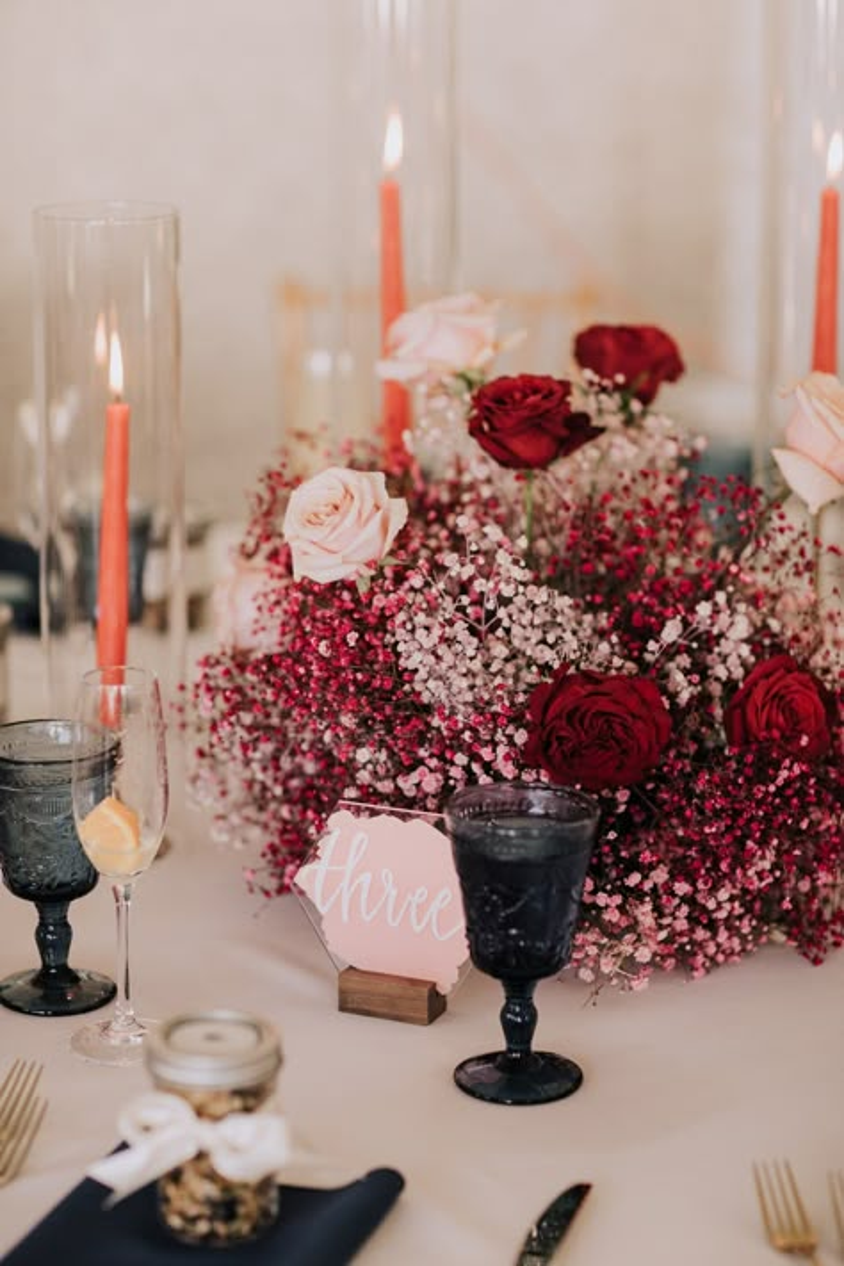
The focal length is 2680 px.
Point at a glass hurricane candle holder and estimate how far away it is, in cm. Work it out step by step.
Pixel: (109, 437)
Edge pixels: (70, 707), (109, 202)
Apparent span = √((109 - 70)² + (707 - 202)²) = 507 px
Real span ≈ 32.6 cm
Distance = focal length · real span / apparent span = 2680 · 32.6 / 507 = 172.3 cm
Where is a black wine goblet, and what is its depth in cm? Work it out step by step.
Pixel: (520, 921)
Edge pixels: (517, 1103), (520, 786)
Apparent span = √((520 - 517)² + (1103 - 786)²) = 317 px
Real span ≈ 15.8 cm
Distance = focal length · real span / apparent span = 2680 · 15.8 / 317 = 133.6 cm
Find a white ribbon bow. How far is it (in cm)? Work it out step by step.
Pixel: (189, 1136)
Edge pixels: (88, 1170), (289, 1138)
Apparent span = √((289 - 88)² + (1170 - 1138)²) = 204 px
Real span ≈ 9.0 cm
Distance = focal length · real span / apparent span = 2680 · 9.0 / 204 = 118.2 cm
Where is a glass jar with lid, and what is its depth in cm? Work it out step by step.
Pixel: (214, 1094)
Edge pixels: (216, 1010), (216, 1245)
Apparent span = 1245 - 1010 = 235 px
Real span ≈ 10.5 cm
Distance = focal length · real span / apparent span = 2680 · 10.5 / 235 = 119.7 cm
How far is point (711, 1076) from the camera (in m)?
1.399
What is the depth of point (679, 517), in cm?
160.8
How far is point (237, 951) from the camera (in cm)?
155.6
